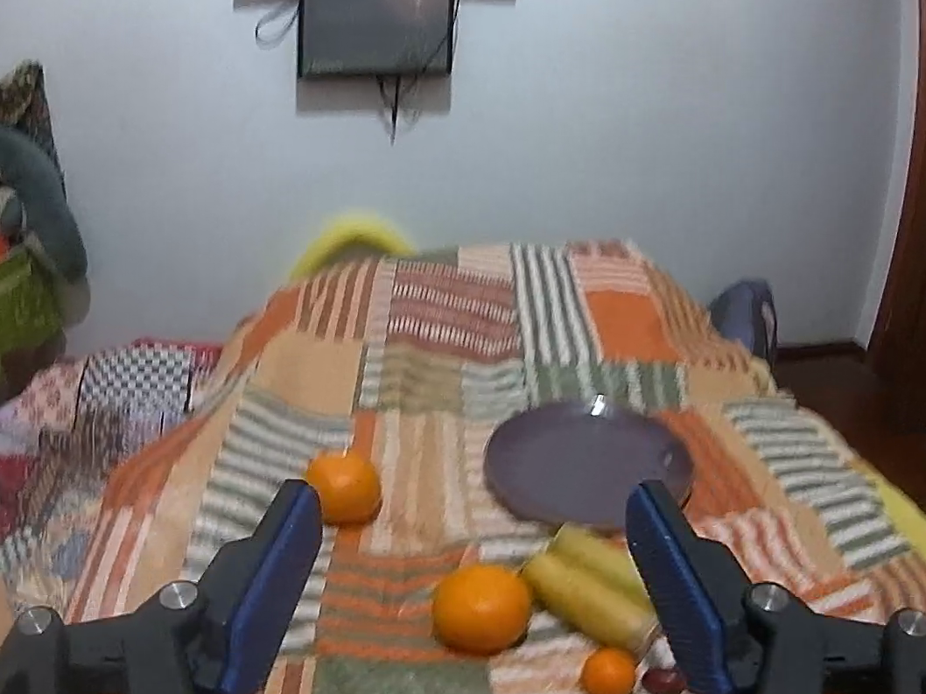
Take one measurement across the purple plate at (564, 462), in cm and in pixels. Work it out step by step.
True size ≈ 19.1 cm
Opposite edges: (486, 448), (691, 474)
Apparent size = √((691 - 486)² + (474 - 448)²) = 207 px
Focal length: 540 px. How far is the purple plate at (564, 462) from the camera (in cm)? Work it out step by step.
Distance from the camera = focal length · true size / apparent size = 540 · 19.1 / 207 = 49.8 cm
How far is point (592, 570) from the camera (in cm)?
34.0
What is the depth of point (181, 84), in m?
1.173
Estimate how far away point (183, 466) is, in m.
0.395
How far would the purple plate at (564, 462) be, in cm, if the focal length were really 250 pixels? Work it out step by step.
Distance from the camera = focal length · true size / apparent size = 250 · 19.1 / 207 = 23.1 cm
